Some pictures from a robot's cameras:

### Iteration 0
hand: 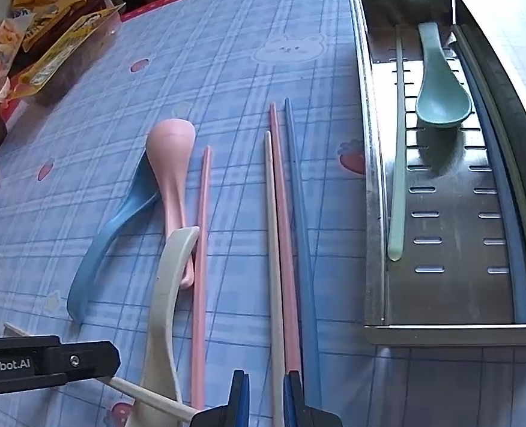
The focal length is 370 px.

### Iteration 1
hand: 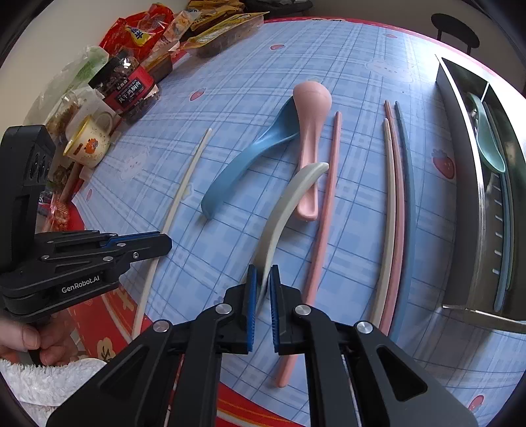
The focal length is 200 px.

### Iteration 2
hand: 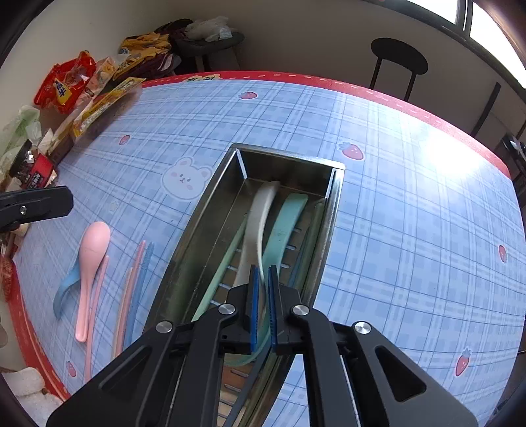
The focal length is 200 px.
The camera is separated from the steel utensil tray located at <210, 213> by 15.1 centimeters.
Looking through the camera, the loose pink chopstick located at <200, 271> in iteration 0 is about 20.7 centimeters away.
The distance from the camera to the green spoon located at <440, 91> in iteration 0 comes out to 21.1 centimeters.
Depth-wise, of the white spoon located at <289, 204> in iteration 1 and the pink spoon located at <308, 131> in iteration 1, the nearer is the white spoon.
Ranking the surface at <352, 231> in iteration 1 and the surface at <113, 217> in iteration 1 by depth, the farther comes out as the surface at <113, 217> in iteration 1.
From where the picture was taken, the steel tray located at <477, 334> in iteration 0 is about 11.1 centimeters away.
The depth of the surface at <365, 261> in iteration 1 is 11.7 centimeters.
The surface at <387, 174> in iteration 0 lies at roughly 20.2 centimeters from the camera.
